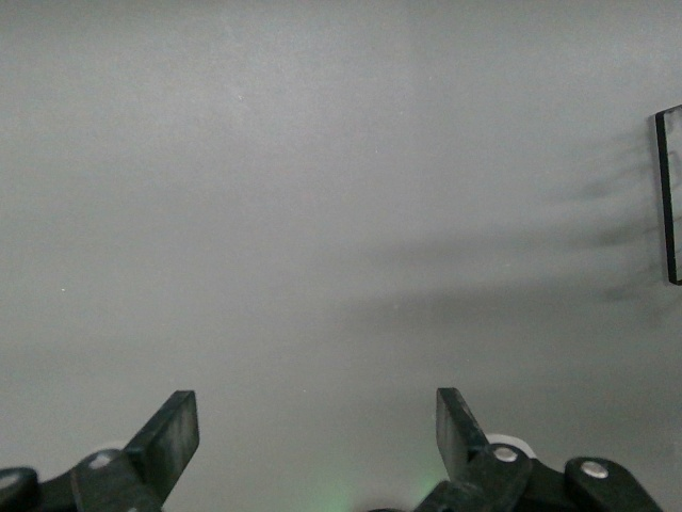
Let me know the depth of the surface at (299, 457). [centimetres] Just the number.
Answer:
63.2
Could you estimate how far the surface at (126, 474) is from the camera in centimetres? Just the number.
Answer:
10.0
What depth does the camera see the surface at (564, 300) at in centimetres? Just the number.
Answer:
55.9
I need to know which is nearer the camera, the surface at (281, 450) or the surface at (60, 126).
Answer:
surface at (60, 126)
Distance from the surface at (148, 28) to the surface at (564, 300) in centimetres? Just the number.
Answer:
62.7
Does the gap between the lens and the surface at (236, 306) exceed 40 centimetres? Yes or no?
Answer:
yes
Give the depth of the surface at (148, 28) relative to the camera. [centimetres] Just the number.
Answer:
48.1
